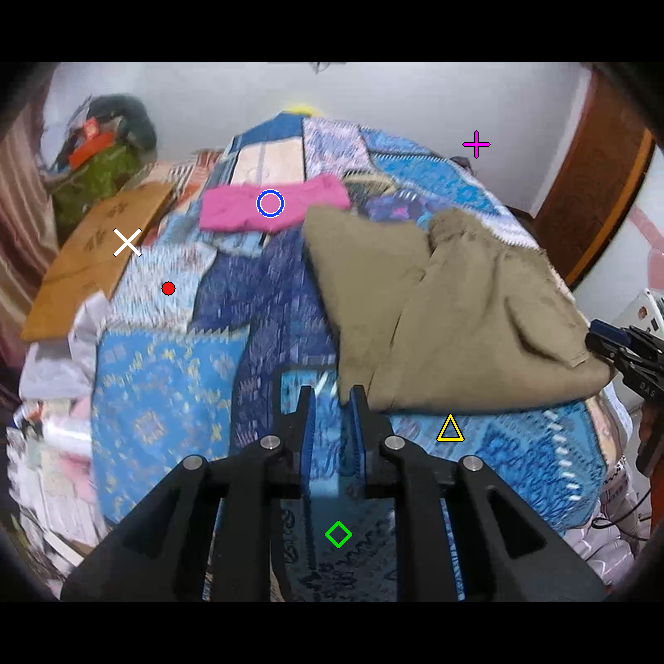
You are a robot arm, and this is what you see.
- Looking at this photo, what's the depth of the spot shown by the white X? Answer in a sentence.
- The distance from the camera to the spot shown by the white X comes out to 37.4 centimeters.
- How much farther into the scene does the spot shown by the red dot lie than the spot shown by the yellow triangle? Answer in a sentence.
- The difference in camera distance, the spot shown by the red dot minus the spot shown by the yellow triangle, is 12.7 centimeters.
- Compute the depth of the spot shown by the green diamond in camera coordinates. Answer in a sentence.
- The spot shown by the green diamond has a depth from the camera of 9.4 centimeters.
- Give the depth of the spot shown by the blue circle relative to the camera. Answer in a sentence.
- The camera depth at the spot shown by the blue circle is 40.8 centimeters.
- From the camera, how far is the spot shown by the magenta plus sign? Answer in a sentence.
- The estimated depth of the spot shown by the magenta plus sign from the camera is 121.5 centimeters.
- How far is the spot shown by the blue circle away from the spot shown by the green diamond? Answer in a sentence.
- The estimated distance from the spot shown by the green diamond to the spot shown by the blue circle is 46.8 centimeters.
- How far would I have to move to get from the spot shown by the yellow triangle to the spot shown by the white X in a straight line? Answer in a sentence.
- A straight line from the spot shown by the yellow triangle to the spot shown by the white X would be 59.9 centimeters long.
